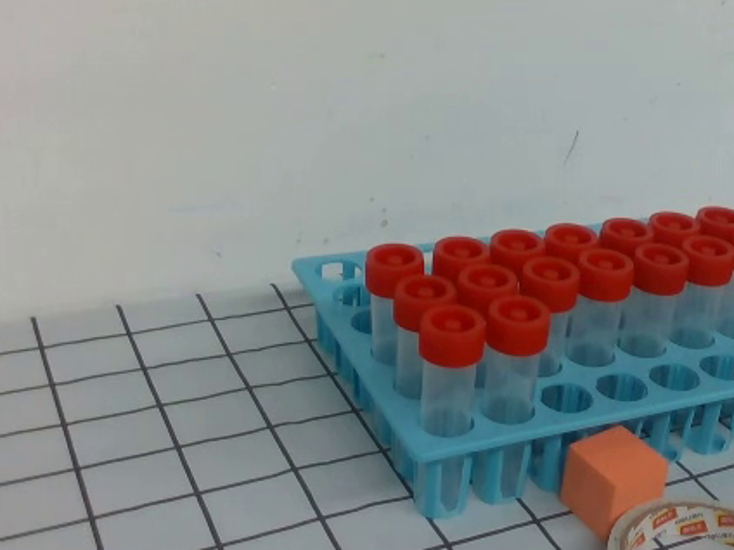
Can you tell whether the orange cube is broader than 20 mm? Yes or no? yes
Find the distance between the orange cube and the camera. approximately 492 mm
